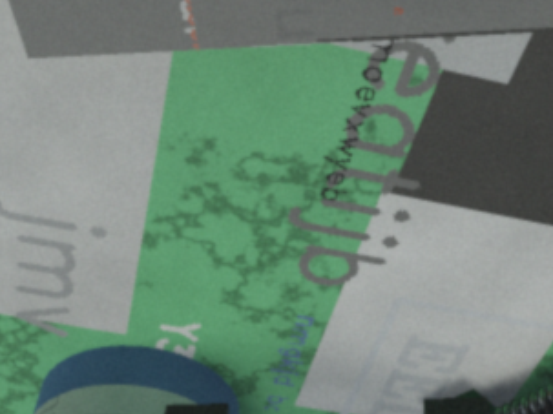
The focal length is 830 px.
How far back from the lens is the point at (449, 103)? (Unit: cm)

19.7 centimetres

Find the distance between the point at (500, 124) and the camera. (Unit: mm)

200 millimetres

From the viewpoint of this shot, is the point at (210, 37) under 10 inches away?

yes

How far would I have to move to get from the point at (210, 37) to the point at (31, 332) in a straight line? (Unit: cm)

12.8 centimetres

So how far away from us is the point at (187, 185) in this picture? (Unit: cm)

21.7 centimetres

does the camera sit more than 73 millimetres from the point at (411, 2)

yes

